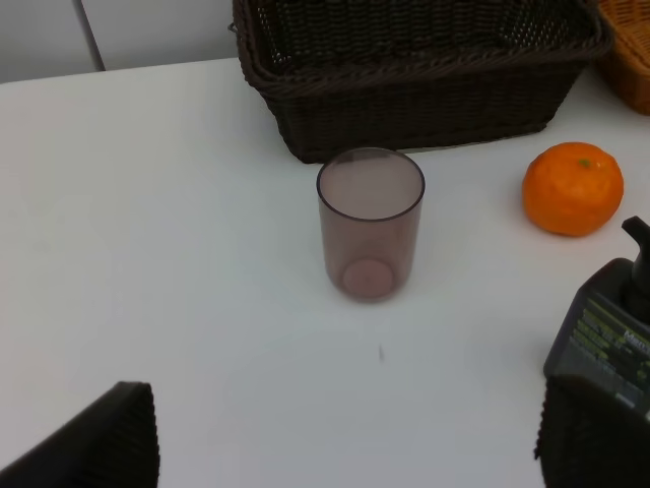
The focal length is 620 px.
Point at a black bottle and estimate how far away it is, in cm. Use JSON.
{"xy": [601, 345], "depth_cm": 34.7}
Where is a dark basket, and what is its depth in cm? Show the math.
Location: (350, 73)
Edge pixels: (248, 81), (573, 81)
Size in the image = 573 − 248 = 325 px
Actual size ≈ 26.7 cm
Depth = focal length × actual size ÷ size in the image = 620 × 26.7 ÷ 325 = 50.9 cm
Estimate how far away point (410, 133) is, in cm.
53.9
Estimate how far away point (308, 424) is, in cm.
39.8
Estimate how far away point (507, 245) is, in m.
0.488
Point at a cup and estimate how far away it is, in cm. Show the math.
Location: (371, 188)
Edge pixels: (371, 148), (371, 300)
Size in the image = 300 − 148 = 152 px
Actual size ≈ 10.9 cm
Depth = focal length × actual size ÷ size in the image = 620 × 10.9 ÷ 152 = 44.5 cm
